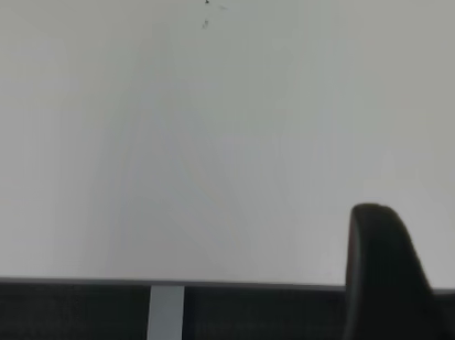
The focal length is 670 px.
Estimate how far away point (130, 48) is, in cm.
55.1
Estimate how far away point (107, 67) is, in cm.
54.4
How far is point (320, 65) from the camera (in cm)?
54.2
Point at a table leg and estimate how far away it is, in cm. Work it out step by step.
Location: (164, 325)
Edge pixels: (148, 319), (182, 321)
Span in pixels = √((182 − 148)² + (321 − 319)²) = 34 px
Actual span ≈ 6.0 cm
Depth = focal length × actual span / span in pixels = 670 × 6.0 / 34 = 118.2 cm
